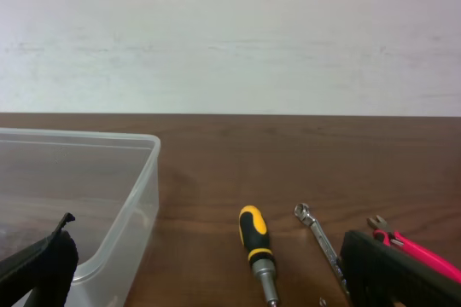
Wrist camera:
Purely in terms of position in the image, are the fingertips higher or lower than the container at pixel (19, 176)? In the image, the fingertips appear lower than the container at pixel (19, 176).
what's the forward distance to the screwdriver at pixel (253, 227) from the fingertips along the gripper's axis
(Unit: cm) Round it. Still 16 centimetres.
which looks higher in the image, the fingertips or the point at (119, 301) The fingertips are higher in the image.
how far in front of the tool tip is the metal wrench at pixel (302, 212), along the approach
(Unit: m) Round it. 0.21 metres.
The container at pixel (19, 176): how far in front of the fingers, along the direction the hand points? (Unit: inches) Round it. The container at pixel (19, 176) is 9 inches ahead.
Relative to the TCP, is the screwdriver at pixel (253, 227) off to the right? Yes.
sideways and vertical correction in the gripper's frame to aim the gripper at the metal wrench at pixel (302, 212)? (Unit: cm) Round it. It's 12 centimetres right and 14 centimetres down in the gripper's frame.
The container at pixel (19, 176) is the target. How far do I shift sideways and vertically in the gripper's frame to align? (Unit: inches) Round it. Aligning the claw with the container at pixel (19, 176) in the gripper's own frame takes 9 inches left and 4 inches down.
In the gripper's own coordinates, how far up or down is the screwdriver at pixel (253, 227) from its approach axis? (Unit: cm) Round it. The up/down move of the end effector in its own frame that lines it up with the screwdriver at pixel (253, 227) is 12 centimetres down.
